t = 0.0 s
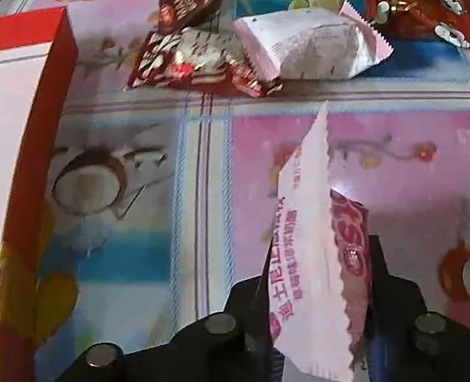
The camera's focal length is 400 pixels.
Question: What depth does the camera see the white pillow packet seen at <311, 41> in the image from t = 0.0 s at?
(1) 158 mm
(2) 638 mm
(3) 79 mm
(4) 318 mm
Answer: 1

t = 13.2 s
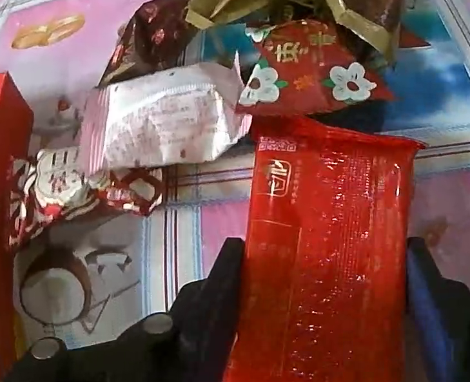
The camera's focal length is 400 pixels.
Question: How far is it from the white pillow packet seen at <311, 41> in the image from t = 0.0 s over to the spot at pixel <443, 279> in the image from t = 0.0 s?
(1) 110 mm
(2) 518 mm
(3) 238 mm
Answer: 1

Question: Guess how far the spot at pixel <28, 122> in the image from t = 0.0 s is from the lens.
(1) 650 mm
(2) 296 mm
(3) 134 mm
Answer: 3

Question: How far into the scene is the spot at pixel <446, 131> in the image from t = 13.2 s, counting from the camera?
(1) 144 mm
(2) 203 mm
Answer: 1

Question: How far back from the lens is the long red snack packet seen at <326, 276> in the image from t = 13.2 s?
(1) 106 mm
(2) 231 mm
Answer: 1

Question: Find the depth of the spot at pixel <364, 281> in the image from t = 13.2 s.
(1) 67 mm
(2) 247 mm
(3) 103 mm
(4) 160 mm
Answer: 3

